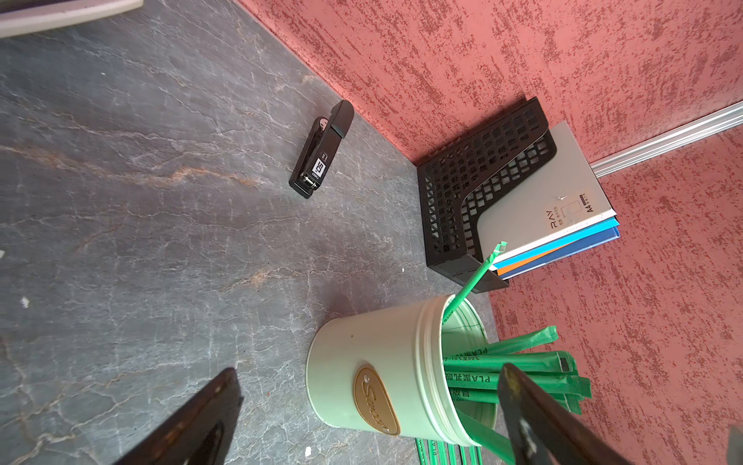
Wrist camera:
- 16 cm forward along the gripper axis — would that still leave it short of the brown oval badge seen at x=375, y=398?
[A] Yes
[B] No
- [B] No
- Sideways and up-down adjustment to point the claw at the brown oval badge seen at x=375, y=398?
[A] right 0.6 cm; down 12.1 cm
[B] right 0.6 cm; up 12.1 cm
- [A] right 0.6 cm; down 12.1 cm
